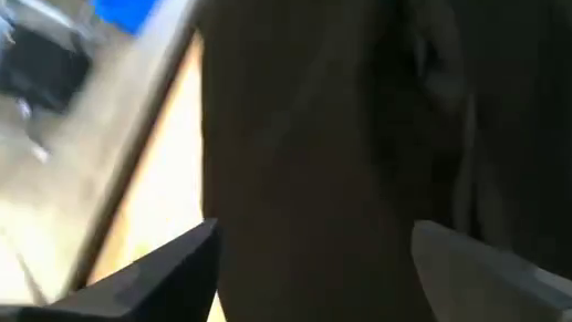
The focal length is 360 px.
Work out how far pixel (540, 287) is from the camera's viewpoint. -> About 65 millimetres.
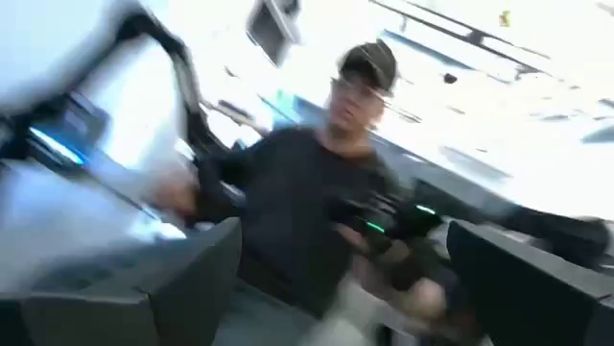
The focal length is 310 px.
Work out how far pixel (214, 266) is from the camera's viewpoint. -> About 86 millimetres.
